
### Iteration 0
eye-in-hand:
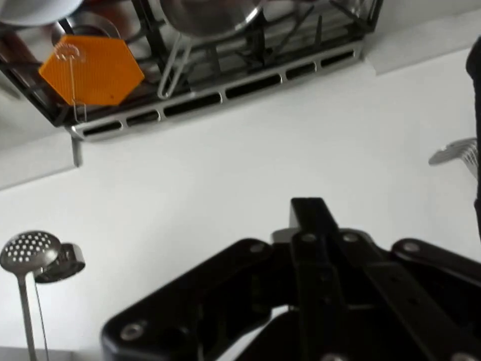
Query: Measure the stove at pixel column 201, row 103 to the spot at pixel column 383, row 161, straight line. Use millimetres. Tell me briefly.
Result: approx 420 millimeters

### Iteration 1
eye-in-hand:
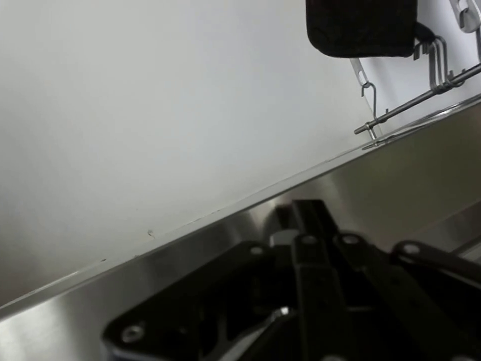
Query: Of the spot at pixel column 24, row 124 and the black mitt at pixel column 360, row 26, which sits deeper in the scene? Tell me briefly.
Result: The spot at pixel column 24, row 124, by depth.
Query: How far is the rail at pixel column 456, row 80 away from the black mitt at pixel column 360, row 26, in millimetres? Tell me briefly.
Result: 139 millimeters or so.

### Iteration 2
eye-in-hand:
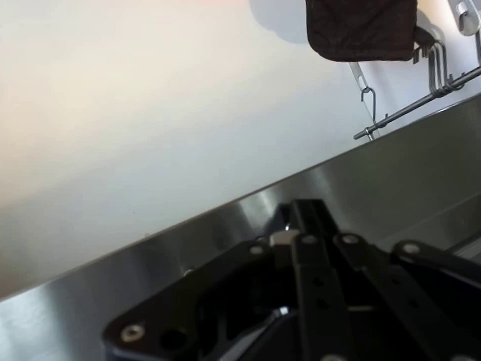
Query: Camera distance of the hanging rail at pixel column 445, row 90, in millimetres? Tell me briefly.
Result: Estimated at 466 millimeters.

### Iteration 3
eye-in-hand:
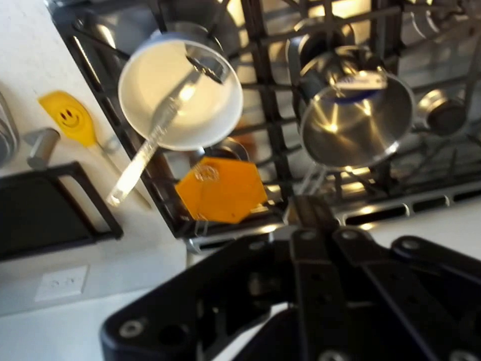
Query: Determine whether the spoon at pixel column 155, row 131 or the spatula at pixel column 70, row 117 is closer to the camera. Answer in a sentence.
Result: The spoon is closer to the camera.
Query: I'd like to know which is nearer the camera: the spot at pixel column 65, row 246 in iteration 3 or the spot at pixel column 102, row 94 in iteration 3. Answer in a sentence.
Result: The closer one is the spot at pixel column 102, row 94 in iteration 3.
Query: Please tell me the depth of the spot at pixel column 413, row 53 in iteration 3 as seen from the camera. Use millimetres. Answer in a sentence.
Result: That's 595 millimeters.
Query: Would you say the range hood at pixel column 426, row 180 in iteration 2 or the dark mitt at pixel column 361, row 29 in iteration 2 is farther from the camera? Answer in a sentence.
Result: It's the dark mitt.
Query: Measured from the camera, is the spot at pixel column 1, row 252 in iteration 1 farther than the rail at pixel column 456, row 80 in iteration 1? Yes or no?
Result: yes
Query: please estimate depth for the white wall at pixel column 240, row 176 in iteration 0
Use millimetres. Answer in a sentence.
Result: I'd say 779 millimeters.
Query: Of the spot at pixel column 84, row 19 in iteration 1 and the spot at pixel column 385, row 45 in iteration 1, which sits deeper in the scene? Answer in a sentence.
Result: The spot at pixel column 84, row 19 in iteration 1 lies farther out.
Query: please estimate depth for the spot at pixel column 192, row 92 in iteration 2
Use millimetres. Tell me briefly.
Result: 637 millimeters.
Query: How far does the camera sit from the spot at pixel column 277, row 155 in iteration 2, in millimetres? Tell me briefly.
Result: Roughly 650 millimeters from the viewpoint.
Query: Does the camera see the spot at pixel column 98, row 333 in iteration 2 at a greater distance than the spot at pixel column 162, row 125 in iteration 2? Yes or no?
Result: no
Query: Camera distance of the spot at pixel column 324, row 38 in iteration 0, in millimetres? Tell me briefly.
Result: 822 millimeters from the camera.
